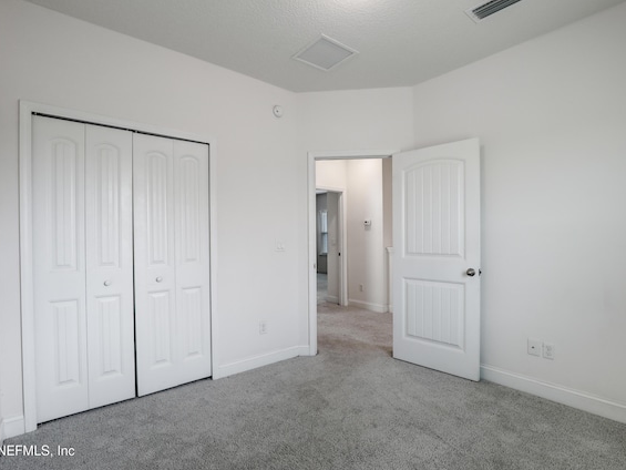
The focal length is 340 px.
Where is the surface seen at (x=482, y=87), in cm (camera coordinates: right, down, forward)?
(144, -126, 289)

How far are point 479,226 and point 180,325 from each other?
8.45 ft

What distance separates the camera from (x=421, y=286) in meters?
3.15

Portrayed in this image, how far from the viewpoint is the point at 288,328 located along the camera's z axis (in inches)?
133

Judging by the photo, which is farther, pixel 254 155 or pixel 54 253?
pixel 254 155

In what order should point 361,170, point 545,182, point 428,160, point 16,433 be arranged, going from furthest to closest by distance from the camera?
point 361,170
point 428,160
point 545,182
point 16,433

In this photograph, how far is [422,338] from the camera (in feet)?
10.3

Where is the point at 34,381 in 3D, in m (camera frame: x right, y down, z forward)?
(-1.75, 0.92, 2.08)

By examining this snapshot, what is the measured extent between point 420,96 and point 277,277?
88.8 inches

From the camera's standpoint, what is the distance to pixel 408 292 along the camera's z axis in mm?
3235

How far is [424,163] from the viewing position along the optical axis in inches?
121

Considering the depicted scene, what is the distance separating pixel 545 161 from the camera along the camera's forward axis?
255 cm

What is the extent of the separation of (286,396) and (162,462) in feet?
3.16

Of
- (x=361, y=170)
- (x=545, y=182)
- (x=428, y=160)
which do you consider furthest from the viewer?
(x=361, y=170)

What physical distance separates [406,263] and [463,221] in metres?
0.66

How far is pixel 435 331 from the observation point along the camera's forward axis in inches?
120

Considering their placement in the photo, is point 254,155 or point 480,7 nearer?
point 480,7

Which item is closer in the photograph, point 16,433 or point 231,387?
point 16,433

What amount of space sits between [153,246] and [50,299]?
2.34 feet

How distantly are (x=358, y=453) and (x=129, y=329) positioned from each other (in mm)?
1794

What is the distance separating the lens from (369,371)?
9.82ft

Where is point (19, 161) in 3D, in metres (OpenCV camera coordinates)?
(-1.80, -0.45, 2.03)

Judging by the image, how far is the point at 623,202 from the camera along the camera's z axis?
2208mm
